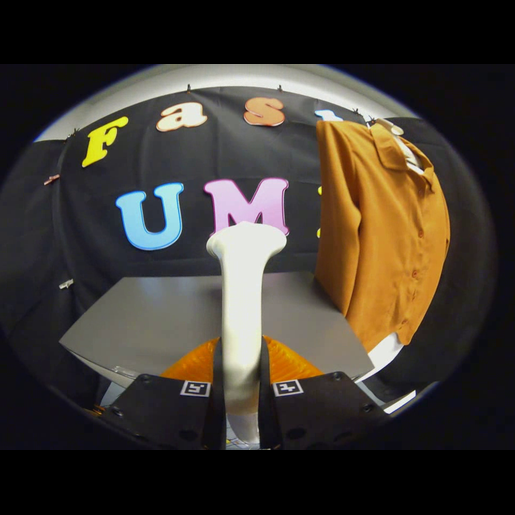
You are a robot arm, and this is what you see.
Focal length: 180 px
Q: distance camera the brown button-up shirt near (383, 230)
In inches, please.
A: That's 9.9 in.
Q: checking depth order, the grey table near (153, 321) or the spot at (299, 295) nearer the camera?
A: I'd say the grey table near (153, 321).
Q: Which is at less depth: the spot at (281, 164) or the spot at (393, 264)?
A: Closer: the spot at (393, 264)
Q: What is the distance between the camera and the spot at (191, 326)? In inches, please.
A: Roughly 10.2 in from the viewpoint.
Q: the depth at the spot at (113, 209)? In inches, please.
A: Its depth is about 22.6 in.
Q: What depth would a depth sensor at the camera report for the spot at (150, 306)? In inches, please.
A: Close to 11.7 in.
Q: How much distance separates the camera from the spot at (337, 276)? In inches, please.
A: It's roughly 11.4 in from the lens.
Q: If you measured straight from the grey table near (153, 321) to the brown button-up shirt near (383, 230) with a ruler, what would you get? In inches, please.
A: That's roughly 17.8 in.
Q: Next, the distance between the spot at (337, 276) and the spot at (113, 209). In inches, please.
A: Roughly 35.3 in.
